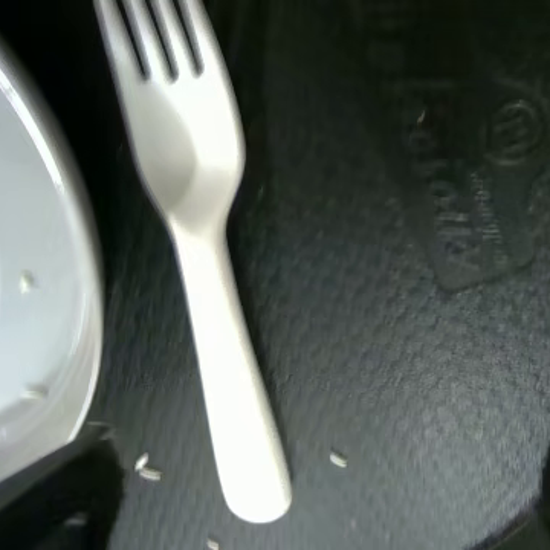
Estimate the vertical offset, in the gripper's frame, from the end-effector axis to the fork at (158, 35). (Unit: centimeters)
It's 7.4cm up.
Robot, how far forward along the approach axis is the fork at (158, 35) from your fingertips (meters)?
The fork at (158, 35): 0.049m.
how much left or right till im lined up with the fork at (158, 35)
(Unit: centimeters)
3.9cm to the left, roughly.
